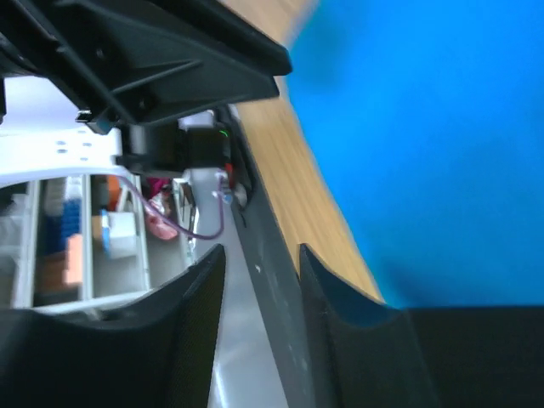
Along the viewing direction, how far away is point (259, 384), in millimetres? About 476 millimetres
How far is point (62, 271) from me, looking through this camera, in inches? About 81.7 inches
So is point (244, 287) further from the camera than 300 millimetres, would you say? Yes
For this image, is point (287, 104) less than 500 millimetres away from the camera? Yes
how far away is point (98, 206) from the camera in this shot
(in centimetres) About 229.0 centimetres
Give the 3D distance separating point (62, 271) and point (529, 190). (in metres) About 2.454 metres
